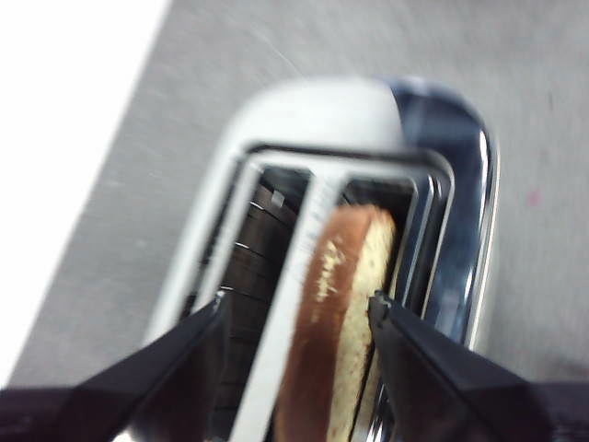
Advance the TCP 4cm along its approach direction: would it remain short of the slice at pixel (x=336, y=313)? True or false? Answer: false
Check: the slice at pixel (x=336, y=313) lies to the left of the end effector? True or false? Answer: false
What is the up/down distance the TCP must travel in the tool frame to align with the slice at pixel (x=336, y=313), in centimetres? Leave out the unit. Use signs: + is up. Answer: -1.4
